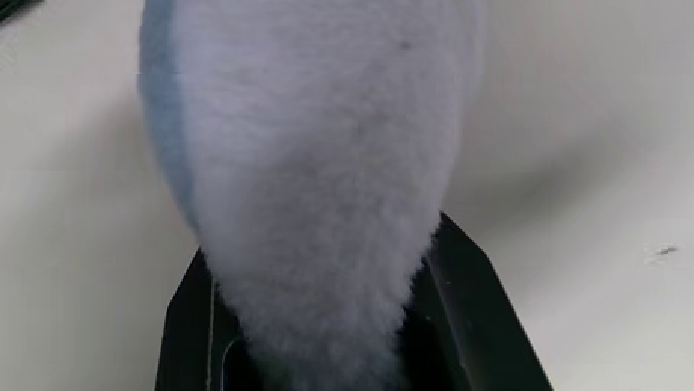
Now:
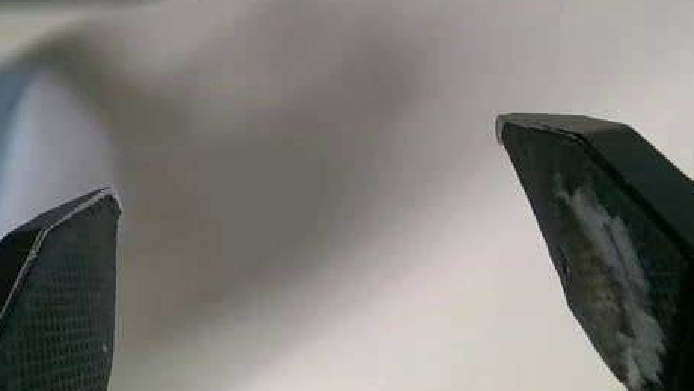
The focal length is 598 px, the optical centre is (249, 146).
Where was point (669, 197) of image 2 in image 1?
on the gripper
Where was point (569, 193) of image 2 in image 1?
on the gripper
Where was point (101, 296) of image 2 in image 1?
on the gripper
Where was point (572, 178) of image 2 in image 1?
on the gripper
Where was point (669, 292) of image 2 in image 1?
on the gripper
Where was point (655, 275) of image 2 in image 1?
on the gripper
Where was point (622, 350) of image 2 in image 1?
on the gripper
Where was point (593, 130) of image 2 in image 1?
on the gripper
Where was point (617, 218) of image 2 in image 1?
on the gripper
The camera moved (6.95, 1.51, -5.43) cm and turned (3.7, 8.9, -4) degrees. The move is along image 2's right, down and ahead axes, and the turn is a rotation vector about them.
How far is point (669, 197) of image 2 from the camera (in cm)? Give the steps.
Same point in image 1: it moves with the camera, so can't triangulate
Depth ≈ 6.5 cm
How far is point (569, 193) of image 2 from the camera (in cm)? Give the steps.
Same point in image 1: it moves with the camera, so can't triangulate
Depth ≈ 8.1 cm
